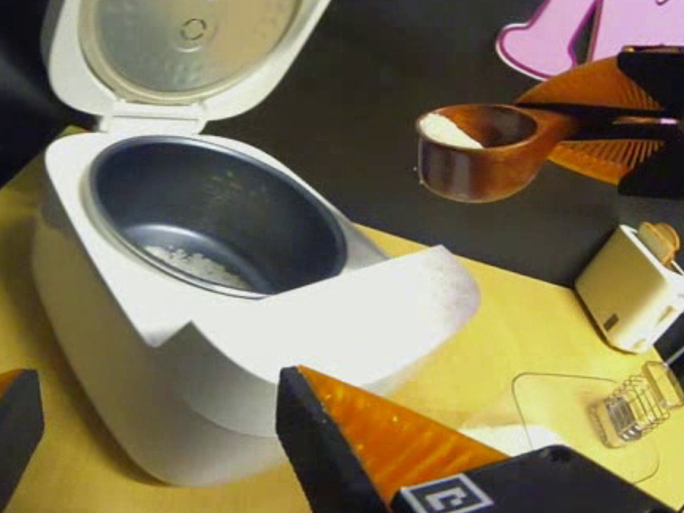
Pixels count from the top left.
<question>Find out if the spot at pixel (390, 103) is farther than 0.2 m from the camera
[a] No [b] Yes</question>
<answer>[b] Yes</answer>
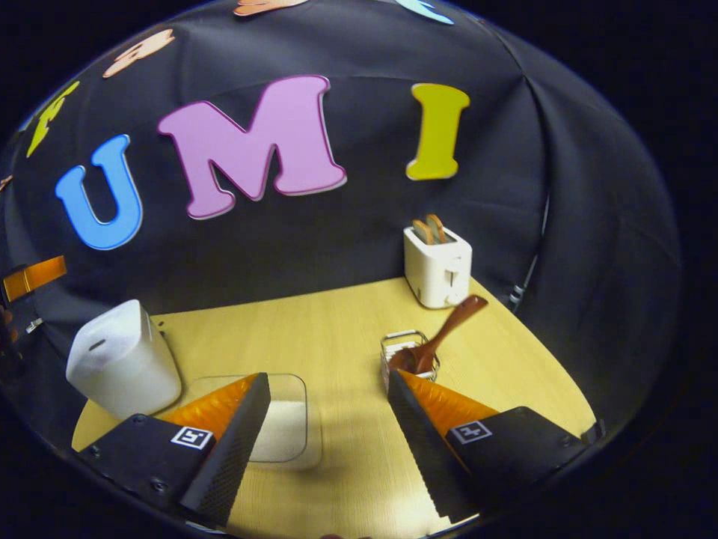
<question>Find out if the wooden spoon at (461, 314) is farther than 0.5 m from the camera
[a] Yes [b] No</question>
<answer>[b] No</answer>
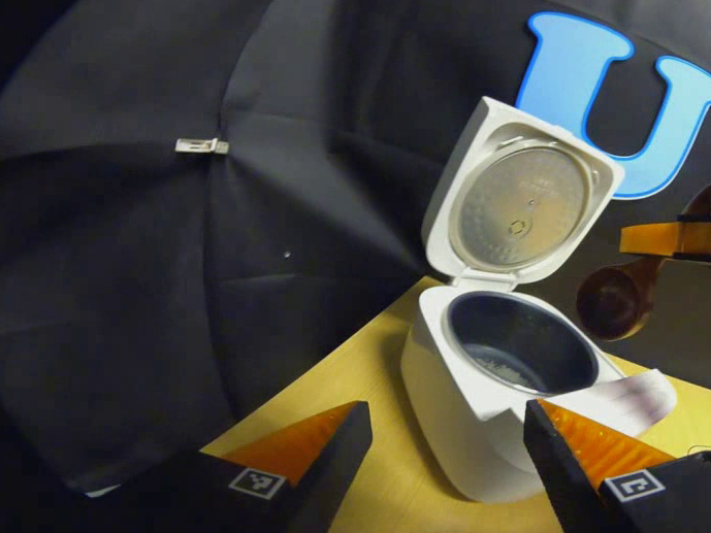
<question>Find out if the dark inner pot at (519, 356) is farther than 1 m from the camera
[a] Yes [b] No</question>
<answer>[b] No</answer>
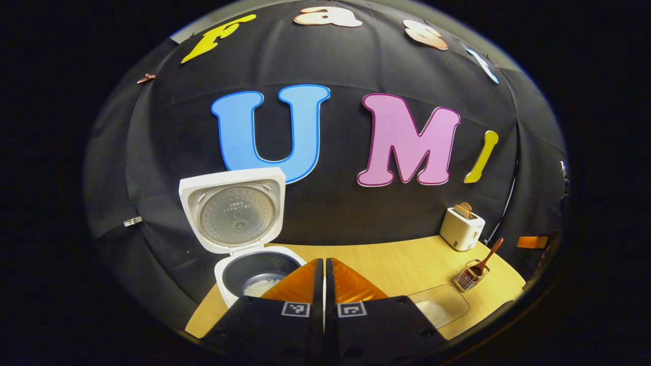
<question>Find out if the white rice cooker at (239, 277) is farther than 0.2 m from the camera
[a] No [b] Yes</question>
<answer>[b] Yes</answer>
